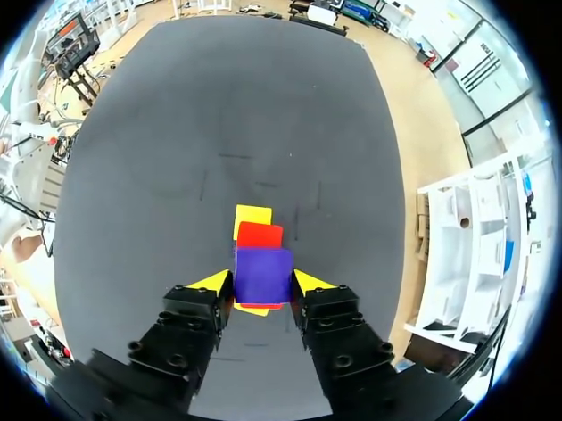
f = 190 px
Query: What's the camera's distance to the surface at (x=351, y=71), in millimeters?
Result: roughly 324 millimeters
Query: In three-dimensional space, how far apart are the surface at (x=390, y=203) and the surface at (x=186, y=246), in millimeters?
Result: roughly 319 millimeters
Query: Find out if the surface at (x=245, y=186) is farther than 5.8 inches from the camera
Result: yes
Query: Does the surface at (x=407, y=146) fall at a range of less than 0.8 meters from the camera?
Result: no
